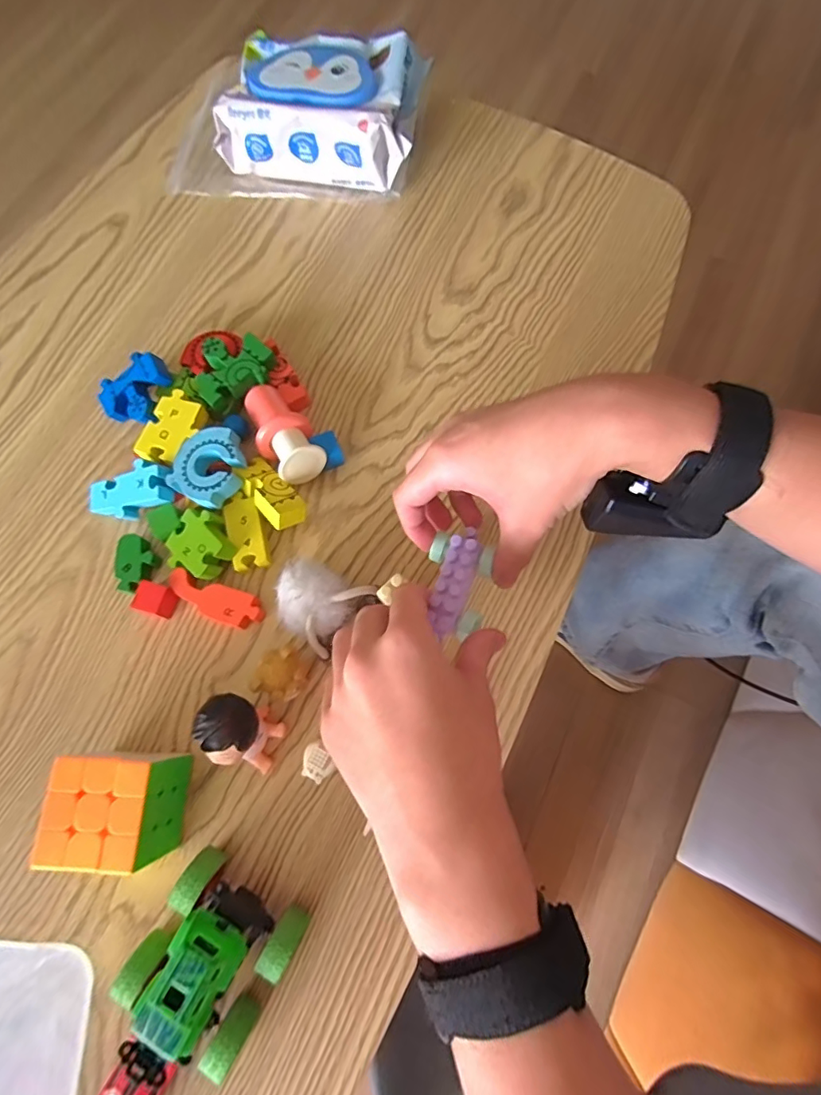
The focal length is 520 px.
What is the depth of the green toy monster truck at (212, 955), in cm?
27.7
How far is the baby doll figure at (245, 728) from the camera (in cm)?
31.9
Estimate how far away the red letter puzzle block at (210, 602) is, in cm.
36.8
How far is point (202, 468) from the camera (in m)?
0.367
